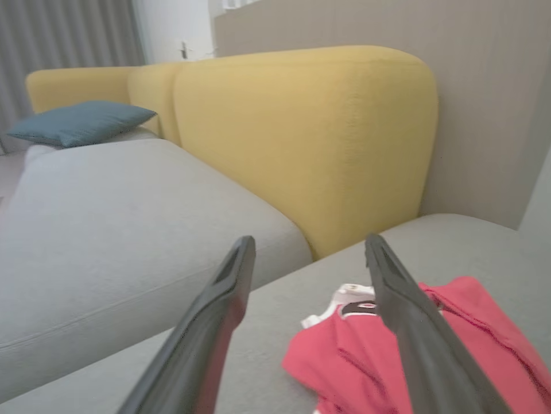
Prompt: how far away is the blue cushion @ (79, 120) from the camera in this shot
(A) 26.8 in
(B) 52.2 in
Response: (B) 52.2 in

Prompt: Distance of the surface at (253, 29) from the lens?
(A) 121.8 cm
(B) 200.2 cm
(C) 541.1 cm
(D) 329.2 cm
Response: (A) 121.8 cm

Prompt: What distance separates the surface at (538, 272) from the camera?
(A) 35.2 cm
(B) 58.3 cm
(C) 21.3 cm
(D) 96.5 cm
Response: (A) 35.2 cm

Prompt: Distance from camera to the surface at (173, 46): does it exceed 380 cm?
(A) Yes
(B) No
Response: (B) No

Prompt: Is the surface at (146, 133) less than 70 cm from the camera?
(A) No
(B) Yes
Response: (A) No

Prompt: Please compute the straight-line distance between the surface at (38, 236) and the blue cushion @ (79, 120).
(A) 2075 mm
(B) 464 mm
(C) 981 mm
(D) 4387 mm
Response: (C) 981 mm

